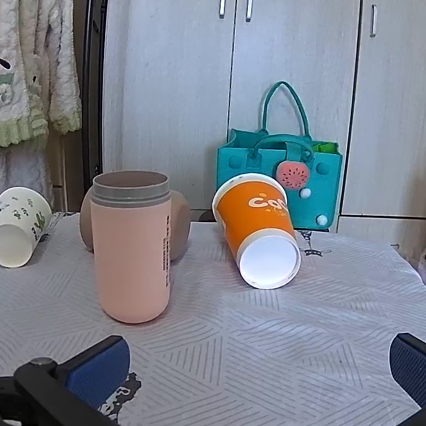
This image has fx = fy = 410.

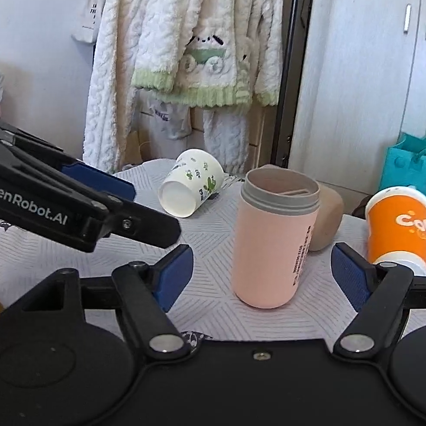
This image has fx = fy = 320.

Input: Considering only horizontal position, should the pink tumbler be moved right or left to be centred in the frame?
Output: Left.
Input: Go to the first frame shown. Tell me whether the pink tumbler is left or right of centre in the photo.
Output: Left.
